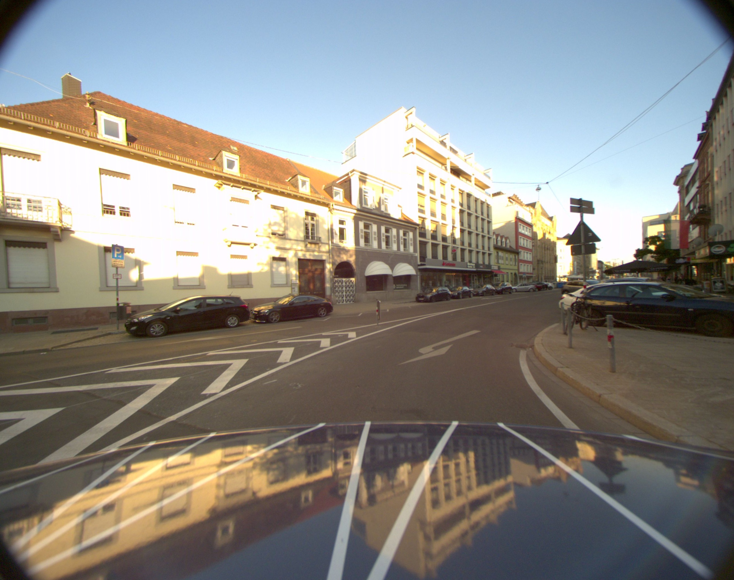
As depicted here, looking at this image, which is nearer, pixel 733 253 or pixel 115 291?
pixel 115 291

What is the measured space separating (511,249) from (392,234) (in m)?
36.4

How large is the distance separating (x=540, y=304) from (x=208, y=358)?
69.9 feet

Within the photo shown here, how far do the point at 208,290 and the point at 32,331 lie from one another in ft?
21.3

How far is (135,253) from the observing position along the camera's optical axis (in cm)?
1268

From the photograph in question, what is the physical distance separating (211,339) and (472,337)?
934cm

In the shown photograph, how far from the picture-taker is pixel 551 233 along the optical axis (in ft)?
261

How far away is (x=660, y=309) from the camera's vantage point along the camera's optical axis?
23.2 feet

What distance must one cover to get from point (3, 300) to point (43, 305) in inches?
39.1

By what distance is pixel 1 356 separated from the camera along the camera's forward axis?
755 centimetres

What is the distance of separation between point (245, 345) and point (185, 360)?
6.21ft

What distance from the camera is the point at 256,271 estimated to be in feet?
55.3

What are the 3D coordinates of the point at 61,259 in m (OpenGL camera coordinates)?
(-13.12, 1.44, -11.03)

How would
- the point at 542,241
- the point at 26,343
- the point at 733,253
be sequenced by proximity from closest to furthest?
1. the point at 26,343
2. the point at 733,253
3. the point at 542,241

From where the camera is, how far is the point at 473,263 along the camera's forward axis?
124 ft

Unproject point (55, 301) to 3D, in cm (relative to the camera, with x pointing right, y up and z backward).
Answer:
(-1328, -37, -1094)

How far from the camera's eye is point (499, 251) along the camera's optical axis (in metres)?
48.3

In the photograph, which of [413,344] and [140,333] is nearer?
[413,344]

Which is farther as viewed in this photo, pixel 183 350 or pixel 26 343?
pixel 26 343

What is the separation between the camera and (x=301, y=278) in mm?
19519

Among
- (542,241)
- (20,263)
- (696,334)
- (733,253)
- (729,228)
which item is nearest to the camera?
(696,334)

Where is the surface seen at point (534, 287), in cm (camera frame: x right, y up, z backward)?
(2570, 80, -3995)

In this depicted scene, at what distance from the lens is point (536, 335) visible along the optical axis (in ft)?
28.0
